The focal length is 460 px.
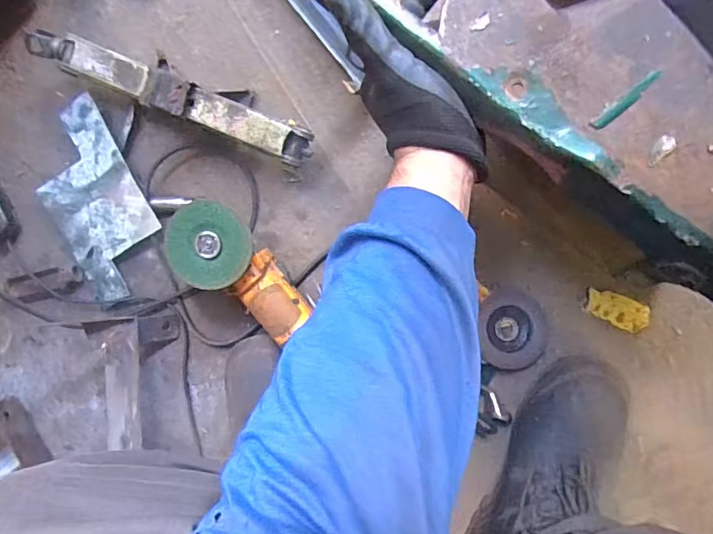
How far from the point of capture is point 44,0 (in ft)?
1.866

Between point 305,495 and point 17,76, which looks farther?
point 17,76

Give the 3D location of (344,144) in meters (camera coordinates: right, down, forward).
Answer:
(-0.016, -0.152, 0.576)

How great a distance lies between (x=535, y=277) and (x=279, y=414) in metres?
0.444

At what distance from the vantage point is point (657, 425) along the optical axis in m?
0.598

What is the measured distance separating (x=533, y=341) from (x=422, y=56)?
38.9 cm

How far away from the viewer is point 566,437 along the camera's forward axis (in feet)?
1.729

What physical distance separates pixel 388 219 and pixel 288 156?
26.8 centimetres

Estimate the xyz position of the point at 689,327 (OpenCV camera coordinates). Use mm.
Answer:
(386, 70, 579)

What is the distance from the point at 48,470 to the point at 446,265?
9.58 inches

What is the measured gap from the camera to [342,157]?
575 millimetres

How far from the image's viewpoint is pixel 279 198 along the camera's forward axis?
0.587 m

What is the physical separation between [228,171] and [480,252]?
33.5 centimetres

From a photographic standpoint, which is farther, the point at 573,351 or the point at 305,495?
the point at 573,351

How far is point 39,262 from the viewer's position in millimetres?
614

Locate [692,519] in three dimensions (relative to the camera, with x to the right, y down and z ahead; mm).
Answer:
(407, 309, 605)

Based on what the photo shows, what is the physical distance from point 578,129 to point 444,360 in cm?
18.3

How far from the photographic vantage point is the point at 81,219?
1.917 feet

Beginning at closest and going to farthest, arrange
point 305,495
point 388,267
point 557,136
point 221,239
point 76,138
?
point 305,495 < point 388,267 < point 557,136 < point 221,239 < point 76,138

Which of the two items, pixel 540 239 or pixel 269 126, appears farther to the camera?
pixel 540 239

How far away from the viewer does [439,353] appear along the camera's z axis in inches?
10.20

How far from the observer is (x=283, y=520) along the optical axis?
19.3 centimetres

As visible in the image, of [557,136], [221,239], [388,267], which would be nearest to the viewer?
[388,267]
